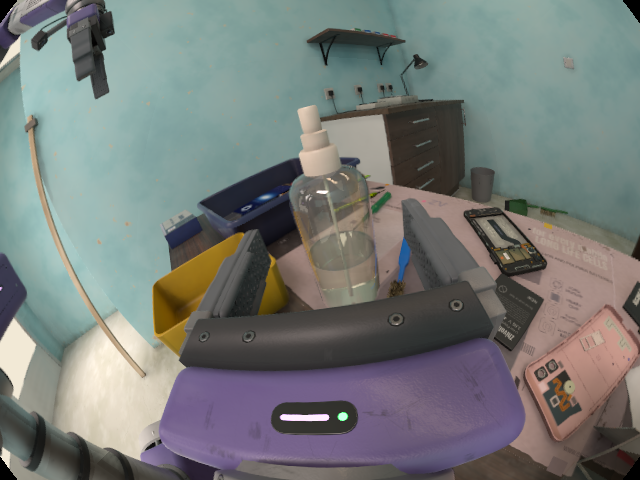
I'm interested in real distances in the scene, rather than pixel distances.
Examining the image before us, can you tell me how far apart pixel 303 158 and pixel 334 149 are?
0.024 m

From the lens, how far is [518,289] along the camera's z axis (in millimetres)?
177

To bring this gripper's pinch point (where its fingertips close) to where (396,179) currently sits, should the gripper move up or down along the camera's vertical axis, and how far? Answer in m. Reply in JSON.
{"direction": "up", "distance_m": 0.331}

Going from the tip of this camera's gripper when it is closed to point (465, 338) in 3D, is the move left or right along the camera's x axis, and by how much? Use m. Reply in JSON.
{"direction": "right", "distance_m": 0.029}

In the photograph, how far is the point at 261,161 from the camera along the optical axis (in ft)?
4.322

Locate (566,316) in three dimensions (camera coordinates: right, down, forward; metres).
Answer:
(0.246, 0.076, 0.128)

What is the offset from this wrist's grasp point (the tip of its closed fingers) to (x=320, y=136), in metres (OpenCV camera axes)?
(-0.008, -0.071, 0.006)

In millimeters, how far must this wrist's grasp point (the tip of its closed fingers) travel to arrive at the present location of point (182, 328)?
166

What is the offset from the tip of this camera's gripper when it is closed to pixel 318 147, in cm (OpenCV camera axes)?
(-0.9, -6.3, 1.0)

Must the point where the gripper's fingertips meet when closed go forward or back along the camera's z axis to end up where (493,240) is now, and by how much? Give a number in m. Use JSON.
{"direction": "forward", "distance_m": 0.099}

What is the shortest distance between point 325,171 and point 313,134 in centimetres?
2.9

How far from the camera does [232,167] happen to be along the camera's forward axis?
1.221m

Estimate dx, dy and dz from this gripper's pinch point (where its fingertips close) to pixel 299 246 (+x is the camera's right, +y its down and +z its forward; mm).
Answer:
(-40, 15, 208)

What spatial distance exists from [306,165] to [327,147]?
2.1cm

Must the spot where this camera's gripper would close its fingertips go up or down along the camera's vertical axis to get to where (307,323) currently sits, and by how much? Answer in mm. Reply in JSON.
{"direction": "down", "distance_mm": 29}

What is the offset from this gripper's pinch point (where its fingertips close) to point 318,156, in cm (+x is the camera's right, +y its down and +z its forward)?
(-0.9, -5.6, 0.9)

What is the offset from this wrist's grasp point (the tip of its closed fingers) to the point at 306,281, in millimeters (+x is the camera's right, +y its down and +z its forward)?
(-25, 57, 134)

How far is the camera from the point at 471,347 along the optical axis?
4.3 centimetres

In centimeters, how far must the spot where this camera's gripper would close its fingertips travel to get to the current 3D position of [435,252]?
7.6

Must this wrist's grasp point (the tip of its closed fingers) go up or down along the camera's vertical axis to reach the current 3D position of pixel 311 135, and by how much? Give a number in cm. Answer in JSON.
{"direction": "up", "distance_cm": 7.1}
